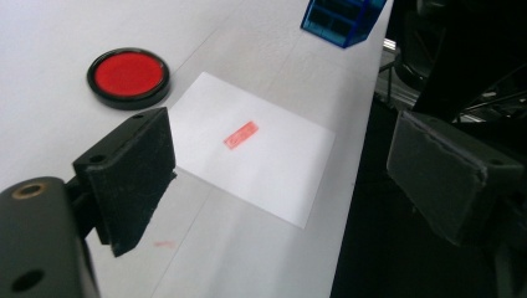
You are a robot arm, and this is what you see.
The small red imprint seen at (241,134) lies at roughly 9.6 in from the camera.
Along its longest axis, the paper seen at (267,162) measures 5.8 in.
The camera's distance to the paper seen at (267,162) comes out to 9.2 in.
